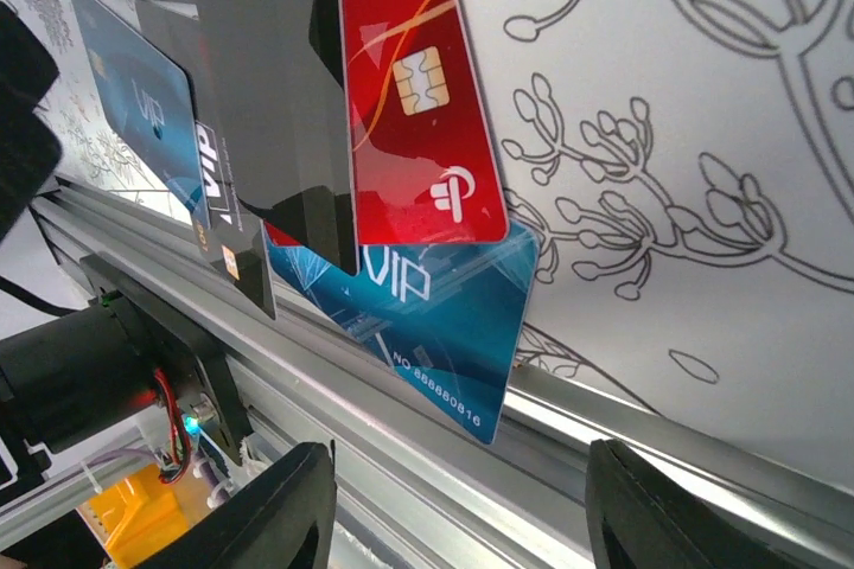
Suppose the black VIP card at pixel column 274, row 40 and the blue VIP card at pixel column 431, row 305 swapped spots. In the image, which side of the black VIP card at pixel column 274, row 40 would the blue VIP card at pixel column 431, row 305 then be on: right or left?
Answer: left
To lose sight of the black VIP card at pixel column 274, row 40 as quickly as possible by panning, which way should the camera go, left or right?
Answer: right
